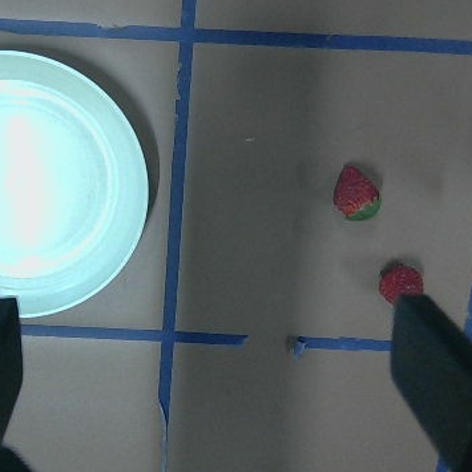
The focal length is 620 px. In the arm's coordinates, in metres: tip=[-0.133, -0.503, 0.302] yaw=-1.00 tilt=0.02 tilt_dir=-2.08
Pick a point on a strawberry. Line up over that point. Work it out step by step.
Strawberry: pixel (355, 192)
Where the gripper would land: (182, 124)
Gap right in the image ≈ 0.122 m
Gap up in the image ≈ -0.046 m
Image right, in the arm's axes = (cos(yaw), sin(yaw)) = (cos(-1.00), sin(-1.00)) = (0.540, -0.841)
Image up, in the arm's axes = (-sin(yaw), cos(yaw)) = (0.841, 0.540)
Move = gap right × image right + gap up × image up = 0.122 × (0.540, -0.841) + (-0.046) × (0.841, 0.540) = (0.027, -0.127) m
New position = tip + move = (-0.133, -0.503) + (0.027, -0.127) = (-0.106, -0.630) m
Length of the move = √(0.027² + (-0.127)²) = 0.130 m
Already lined up (within 0.02 m)? 0.130 ≥ 0.02, so no
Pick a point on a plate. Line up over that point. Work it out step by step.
Plate: pixel (9, 170)
Where the gripper would land: (182, 124)
Gap right in the image ≈ -0.127 m
Gap up in the image ≈ -0.031 m
Image right, in the arm's axes = (cos(yaw), sin(yaw)) = (cos(-1.00), sin(-1.00)) = (0.540, -0.841)
Image up, in the arm's axes = (-sin(yaw), cos(yaw)) = (0.841, 0.540)
Move = gap right × image right + gap up × image up = -0.127 × (0.540, -0.841) + (-0.031) × (0.841, 0.540) = (-0.095, 0.090) m
New position = tip + move = (-0.133, -0.503) + (-0.095, 0.090) = (-0.228, -0.413) m
Length of the move = √((-0.095)² + 0.090²) = 0.131 m
Already lined up (within 0.02 m)? 0.131 ≥ 0.02, so no
